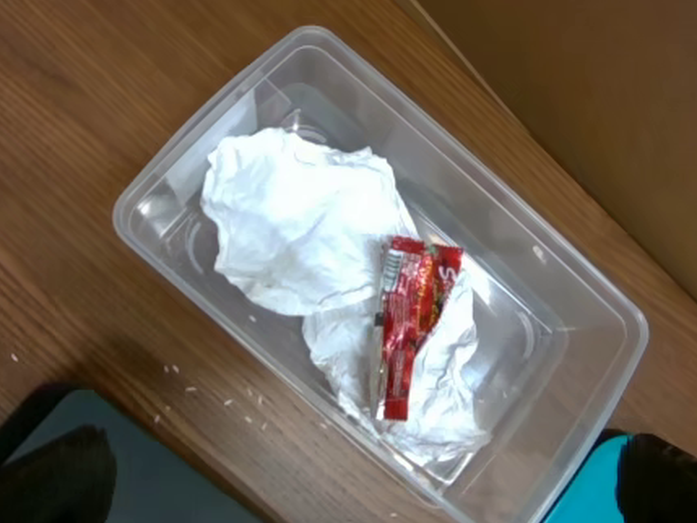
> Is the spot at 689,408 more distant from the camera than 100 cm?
No
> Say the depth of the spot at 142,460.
Around 37.2 cm.
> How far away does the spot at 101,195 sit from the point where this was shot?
40.5 cm, roughly.
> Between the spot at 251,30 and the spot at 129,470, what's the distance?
approx 35.8 cm
